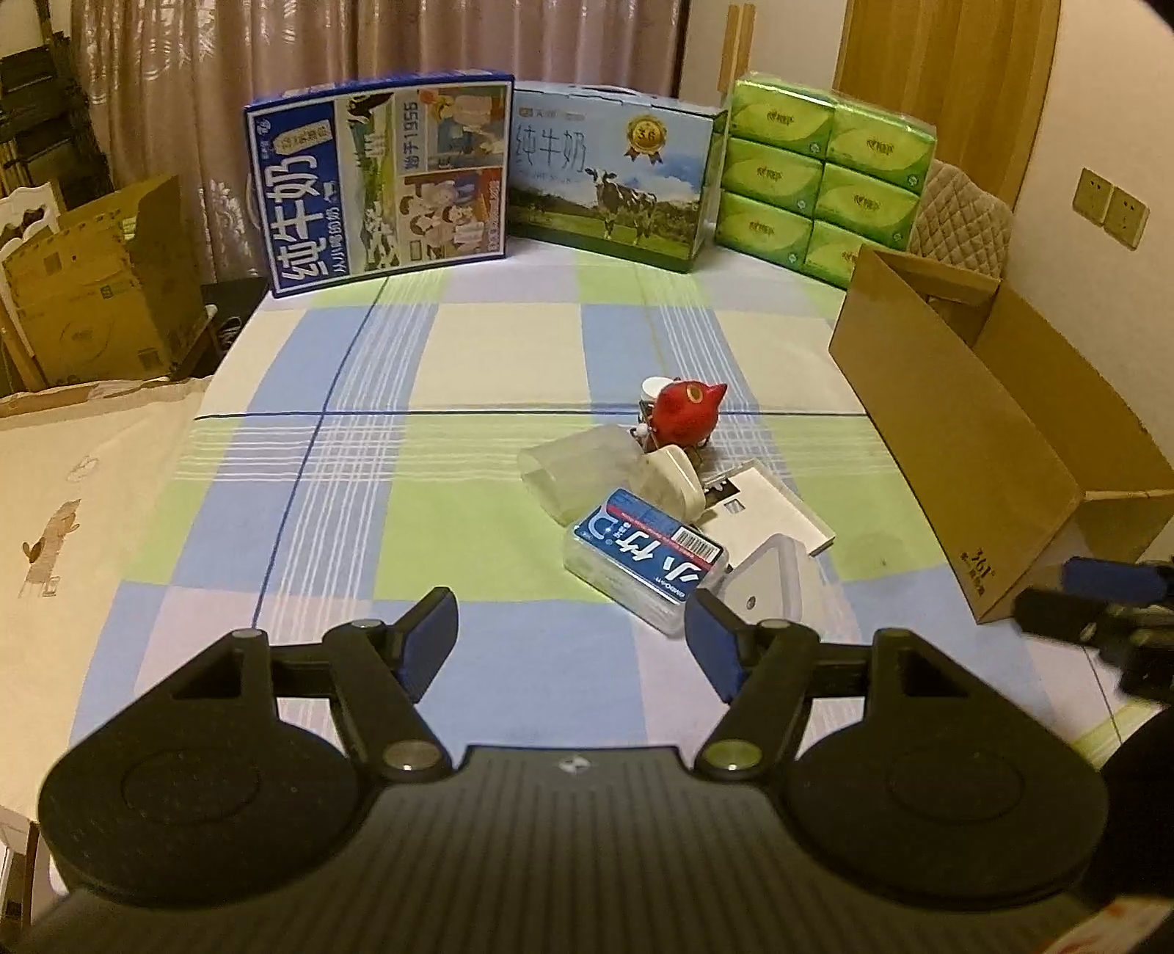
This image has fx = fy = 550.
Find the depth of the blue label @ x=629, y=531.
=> 308 millimetres
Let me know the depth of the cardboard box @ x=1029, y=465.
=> 254 millimetres
